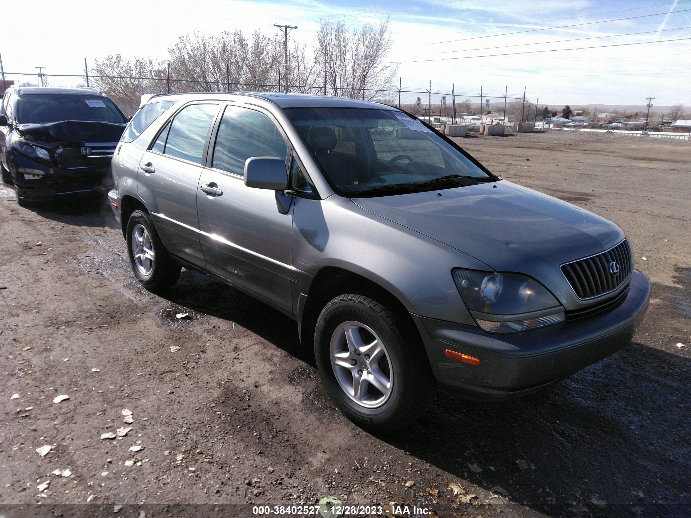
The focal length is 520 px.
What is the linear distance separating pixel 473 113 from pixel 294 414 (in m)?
67.9

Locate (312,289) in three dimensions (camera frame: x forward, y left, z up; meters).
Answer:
(3.17, 0.20, -0.19)

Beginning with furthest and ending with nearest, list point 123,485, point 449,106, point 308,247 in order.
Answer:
point 449,106 → point 308,247 → point 123,485

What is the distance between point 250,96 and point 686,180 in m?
14.0

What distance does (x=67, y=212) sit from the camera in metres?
8.32

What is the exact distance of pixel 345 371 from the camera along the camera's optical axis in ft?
10.1

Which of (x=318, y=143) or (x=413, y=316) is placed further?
(x=318, y=143)

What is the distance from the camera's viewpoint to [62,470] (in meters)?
2.61

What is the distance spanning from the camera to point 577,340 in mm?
2555

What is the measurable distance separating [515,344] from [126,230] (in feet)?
13.6

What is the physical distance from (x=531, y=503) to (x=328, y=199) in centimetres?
191

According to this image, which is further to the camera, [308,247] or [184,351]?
[184,351]

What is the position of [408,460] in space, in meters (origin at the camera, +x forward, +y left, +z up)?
(2.75, -0.33, -1.07)

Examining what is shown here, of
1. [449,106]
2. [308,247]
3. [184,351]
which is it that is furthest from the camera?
[449,106]

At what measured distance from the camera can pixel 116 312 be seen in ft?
15.0

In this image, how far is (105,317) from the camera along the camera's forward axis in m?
4.46

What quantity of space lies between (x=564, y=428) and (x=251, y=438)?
1.80 metres

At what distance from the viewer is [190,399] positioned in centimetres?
326

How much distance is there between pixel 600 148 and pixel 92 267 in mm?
25635

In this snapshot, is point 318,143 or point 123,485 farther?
point 318,143

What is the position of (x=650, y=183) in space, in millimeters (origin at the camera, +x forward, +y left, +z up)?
(12953, -7610, 1878)

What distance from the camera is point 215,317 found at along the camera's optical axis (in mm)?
4547

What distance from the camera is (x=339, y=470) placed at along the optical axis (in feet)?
8.74
